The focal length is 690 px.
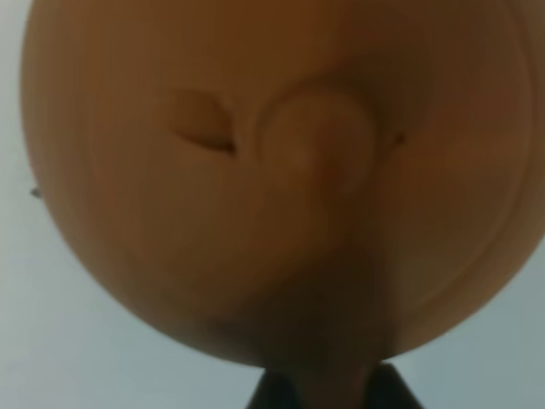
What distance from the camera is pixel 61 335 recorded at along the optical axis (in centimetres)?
21.1

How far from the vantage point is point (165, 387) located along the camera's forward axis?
21.5cm

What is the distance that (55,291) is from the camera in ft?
0.688

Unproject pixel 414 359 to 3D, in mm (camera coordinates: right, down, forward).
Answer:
(47, 51, 224)

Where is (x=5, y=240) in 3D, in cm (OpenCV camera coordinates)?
(-7.8, 1.1, 20.6)

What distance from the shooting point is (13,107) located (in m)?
0.200

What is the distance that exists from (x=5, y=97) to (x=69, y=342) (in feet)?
0.243

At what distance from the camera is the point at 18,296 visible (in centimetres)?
20.8

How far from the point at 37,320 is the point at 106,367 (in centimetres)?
2.5

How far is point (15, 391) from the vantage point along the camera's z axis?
0.211 meters

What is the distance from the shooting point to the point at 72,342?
0.211m

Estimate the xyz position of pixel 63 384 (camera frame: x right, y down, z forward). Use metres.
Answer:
(-0.064, 0.055, 0.212)

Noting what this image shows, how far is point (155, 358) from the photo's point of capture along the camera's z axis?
21.4 cm

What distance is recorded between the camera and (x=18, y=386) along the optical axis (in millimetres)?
211
